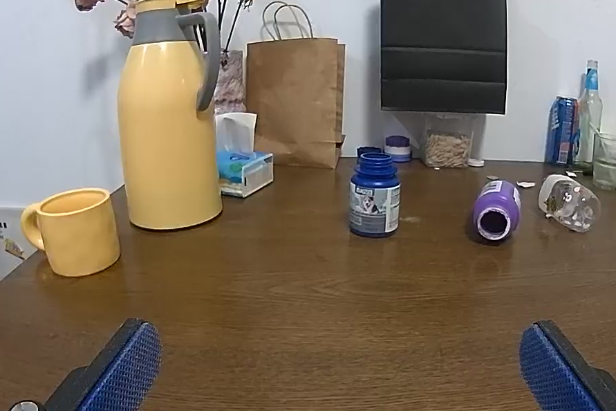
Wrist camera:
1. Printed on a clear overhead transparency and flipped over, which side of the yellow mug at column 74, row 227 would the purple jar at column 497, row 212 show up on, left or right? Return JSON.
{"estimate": "left"}
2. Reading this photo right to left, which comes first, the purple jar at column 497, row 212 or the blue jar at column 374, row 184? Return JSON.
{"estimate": "the purple jar"}
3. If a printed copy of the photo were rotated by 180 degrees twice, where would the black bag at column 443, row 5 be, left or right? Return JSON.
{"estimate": "right"}
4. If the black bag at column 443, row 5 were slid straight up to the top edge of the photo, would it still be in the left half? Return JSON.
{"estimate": "no"}
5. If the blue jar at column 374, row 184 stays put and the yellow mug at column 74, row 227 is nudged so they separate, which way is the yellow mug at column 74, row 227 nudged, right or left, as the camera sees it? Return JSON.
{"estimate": "left"}
